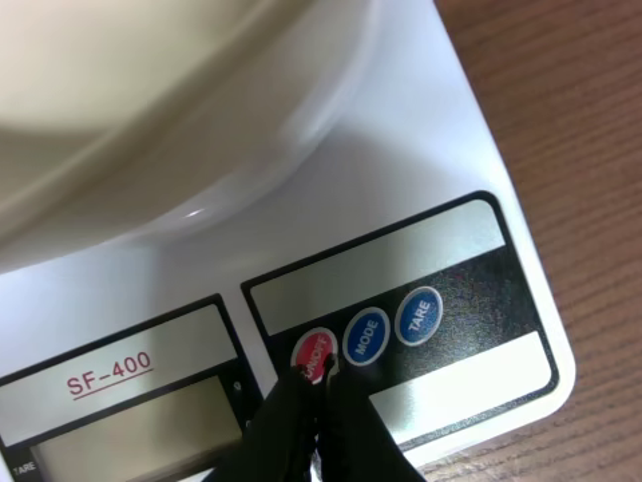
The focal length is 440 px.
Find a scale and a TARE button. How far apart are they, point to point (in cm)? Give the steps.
Scale: at (121, 347), depth ~ 11.0 cm
TARE button: at (417, 316), depth ~ 11.0 cm
Difference in the image plane ~ 7.6 cm
Depth difference = 11.0 - 11.0 = 0.0 cm
Total distance = sqrt(difference in the image plane**2 + depth difference**2) = sqrt(7.6**2 + 0.0**2) = 7.6 cm
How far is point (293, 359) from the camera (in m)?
0.110
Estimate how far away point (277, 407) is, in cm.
7.6
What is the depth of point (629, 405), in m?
0.123
